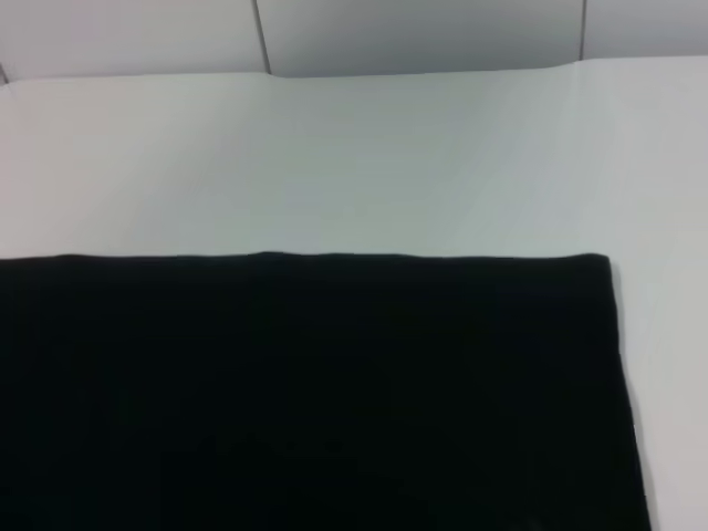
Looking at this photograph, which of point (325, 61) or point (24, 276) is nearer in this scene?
point (24, 276)

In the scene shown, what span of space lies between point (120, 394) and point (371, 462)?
164mm

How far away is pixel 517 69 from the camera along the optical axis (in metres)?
0.79

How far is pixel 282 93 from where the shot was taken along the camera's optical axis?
2.637 ft

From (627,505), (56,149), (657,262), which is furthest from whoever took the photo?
(56,149)

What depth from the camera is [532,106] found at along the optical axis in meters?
0.68

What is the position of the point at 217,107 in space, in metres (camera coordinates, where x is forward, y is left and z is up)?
(0.790, 0.169, 0.187)

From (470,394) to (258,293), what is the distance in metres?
0.17

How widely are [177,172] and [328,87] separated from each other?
23.5cm

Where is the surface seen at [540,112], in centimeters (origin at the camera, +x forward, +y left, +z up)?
(66.9, -17.8, 15.4)

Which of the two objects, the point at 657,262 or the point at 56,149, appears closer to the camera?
the point at 657,262

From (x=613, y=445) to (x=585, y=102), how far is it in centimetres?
44.0

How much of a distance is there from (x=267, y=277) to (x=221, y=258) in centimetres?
5.1

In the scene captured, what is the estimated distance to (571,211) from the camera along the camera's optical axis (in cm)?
51.3

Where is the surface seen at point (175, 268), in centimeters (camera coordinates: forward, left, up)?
(50.8, 14.1, -0.1)

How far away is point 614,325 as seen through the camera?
399 millimetres

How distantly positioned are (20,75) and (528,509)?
914mm

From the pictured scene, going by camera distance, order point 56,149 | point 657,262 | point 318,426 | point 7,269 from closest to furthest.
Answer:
point 318,426
point 657,262
point 7,269
point 56,149

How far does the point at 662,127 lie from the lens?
1.996 feet

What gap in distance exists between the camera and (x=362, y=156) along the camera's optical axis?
63.7 centimetres

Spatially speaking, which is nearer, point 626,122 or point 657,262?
point 657,262

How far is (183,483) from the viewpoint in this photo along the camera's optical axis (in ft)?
1.13

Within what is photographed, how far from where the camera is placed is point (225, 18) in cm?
81.5
